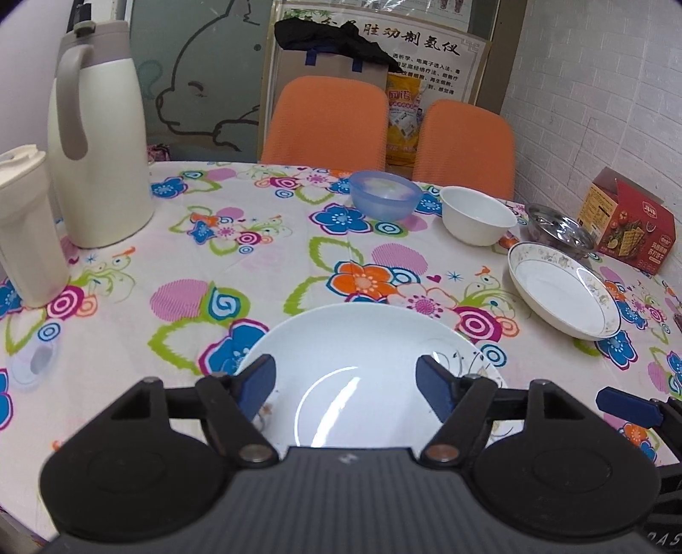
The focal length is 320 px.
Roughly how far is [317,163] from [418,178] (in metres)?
0.315

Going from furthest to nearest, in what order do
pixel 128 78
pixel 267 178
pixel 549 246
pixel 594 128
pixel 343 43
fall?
pixel 343 43
pixel 594 128
pixel 267 178
pixel 549 246
pixel 128 78

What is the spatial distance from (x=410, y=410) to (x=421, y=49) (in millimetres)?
1432

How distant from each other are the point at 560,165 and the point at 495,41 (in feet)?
2.321

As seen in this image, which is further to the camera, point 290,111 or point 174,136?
point 174,136

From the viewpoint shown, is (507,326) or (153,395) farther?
(507,326)

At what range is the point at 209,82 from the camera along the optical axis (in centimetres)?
115.5

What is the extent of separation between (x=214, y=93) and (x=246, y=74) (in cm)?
18.1

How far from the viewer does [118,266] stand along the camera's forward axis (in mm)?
268

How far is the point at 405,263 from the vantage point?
349 mm

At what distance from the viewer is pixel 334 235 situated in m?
0.369

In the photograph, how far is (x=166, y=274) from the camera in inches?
10.70

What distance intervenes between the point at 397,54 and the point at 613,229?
1.130 m

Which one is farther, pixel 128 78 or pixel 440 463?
pixel 128 78

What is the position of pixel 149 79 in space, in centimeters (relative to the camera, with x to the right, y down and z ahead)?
(-99.7, -100.3, 107.8)

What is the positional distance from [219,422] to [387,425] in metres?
0.136

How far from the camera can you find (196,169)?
476 mm

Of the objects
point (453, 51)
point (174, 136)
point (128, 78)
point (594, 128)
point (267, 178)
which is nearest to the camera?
point (128, 78)

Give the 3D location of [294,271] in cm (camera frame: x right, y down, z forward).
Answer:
(-5.6, -1.1, 30.6)

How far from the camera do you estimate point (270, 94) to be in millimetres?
1142

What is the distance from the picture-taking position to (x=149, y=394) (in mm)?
78

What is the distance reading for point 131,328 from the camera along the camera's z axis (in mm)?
216

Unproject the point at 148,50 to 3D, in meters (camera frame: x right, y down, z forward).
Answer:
(-0.989, -1.127, 0.977)
